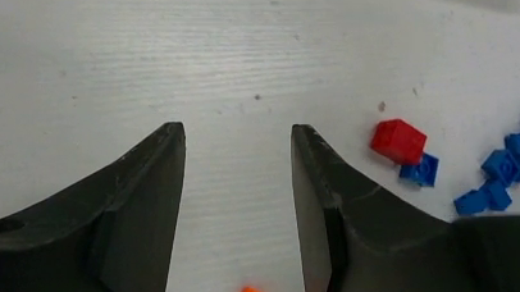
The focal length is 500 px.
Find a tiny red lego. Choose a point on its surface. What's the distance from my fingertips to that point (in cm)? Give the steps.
Where the fingertips would meet: at (244, 135), depth ≈ 14.9 cm
Tiny red lego: at (398, 142), depth ≈ 24.5 cm
Ahead = object depth - fingertip depth = 24.5 - 14.9 = 9.6 cm
Right of the fingertips ≈ 7.2 cm
Down from the fingertips ≈ 1.4 cm
Distance = sqrt(ahead^2 + right^2 + down^2) = sqrt(9.6^2 + 7.2^2 + 1.4^2) = 12.1 cm
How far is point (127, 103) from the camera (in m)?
0.213
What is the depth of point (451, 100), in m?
0.283
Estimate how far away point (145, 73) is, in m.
0.218
